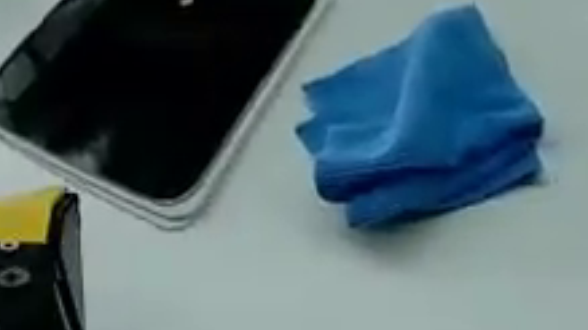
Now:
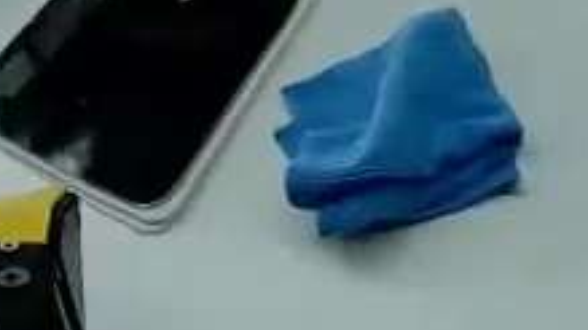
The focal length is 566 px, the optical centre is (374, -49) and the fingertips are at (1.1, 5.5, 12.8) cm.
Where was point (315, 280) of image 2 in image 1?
[333, 274]
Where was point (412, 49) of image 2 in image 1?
[431, 47]
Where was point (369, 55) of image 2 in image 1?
[388, 52]
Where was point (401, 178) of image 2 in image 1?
[427, 169]
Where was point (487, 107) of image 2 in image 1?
[507, 101]
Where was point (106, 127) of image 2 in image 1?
[121, 126]
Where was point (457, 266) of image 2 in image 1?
[476, 259]
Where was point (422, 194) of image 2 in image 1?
[447, 185]
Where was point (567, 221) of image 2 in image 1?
[582, 215]
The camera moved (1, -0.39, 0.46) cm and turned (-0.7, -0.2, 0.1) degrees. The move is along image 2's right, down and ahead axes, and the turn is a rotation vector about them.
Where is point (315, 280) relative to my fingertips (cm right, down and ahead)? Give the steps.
Match in image 1: (333, 274)
Lens distortion: too large to triangulate
Estimated depth: about 18.3 cm
Right of the camera: about -2.2 cm
Down from the camera: about 12.2 cm
From the fingertips = (right, down, depth) - fingertips = (-2.2, 12.2, 18.3) - (1.1, 5.5, 12.8) = (-3.3, 6.7, 5.5) cm
Is that point where the fingertips would close? no
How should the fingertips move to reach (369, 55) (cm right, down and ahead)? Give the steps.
Match in image 1: (388, 52)
Lens distortion: small
Corrected for the turn = (388, 52) rotated by (0.7, 0.2, -0.1) degrees = (390, 45)
Shift in x = 390 - 369 = 21 px
Pixels from centre = 390 - 374 = 16 px
Depth = (focal length * move right - pixels from centre * move ahead) / shift = (566 * 1 - 16 * 0.46) / 21 = (566 - 7.36) / 21 = 558.64 / 21 = 26.6 cm
Right of the camera = (x - centre x) * depth / focal length = (369 - 374) * 26.6 / 566 = -0.2 cm
Down from the camera = (y - centre y) * depth / focal length = (55 - (-49)) * 26.6 / 566 = 4.9 cm
From the fingertips = (right, down, depth) - fingertips = (-0.2, 4.9, 26.6) - (1.1, 5.5, 12.8) = (-1.3, -0.6, 13.8) cm
Is that point where the fingertips would close? no
